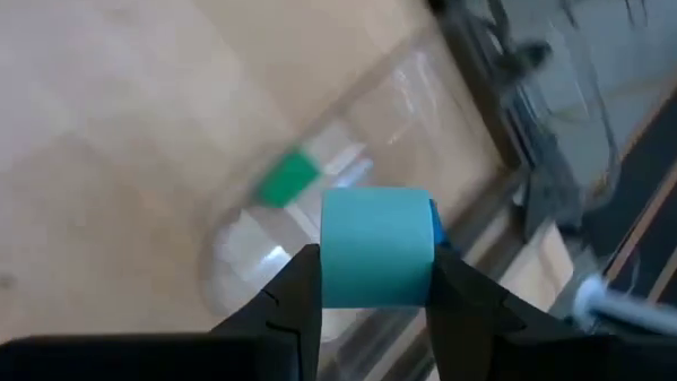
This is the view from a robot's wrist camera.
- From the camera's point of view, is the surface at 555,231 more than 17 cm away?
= yes
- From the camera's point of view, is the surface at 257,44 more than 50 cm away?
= no
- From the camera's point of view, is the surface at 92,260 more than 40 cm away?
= no
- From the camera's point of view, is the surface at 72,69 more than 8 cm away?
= yes
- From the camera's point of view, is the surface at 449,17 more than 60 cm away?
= no
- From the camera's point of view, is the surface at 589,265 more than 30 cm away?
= yes
